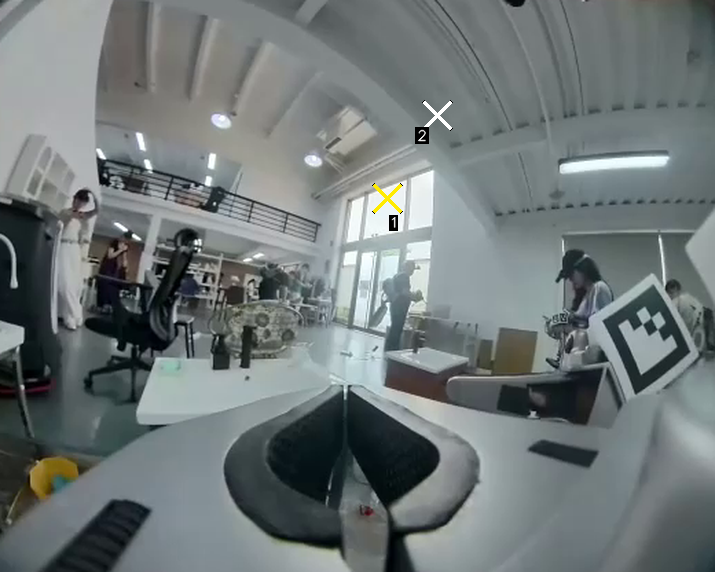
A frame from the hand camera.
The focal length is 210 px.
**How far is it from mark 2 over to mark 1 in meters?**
4.1

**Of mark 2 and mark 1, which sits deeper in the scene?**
mark 1

